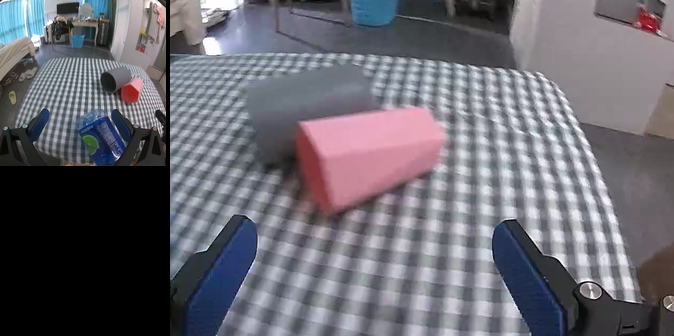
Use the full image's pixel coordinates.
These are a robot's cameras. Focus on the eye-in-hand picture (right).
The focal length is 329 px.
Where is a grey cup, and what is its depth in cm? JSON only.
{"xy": [305, 106], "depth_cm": 25.0}
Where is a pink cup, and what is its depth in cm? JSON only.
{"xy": [371, 153], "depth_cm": 21.6}
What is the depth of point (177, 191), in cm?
24.8
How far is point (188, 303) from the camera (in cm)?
6.2
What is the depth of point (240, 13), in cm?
243.8
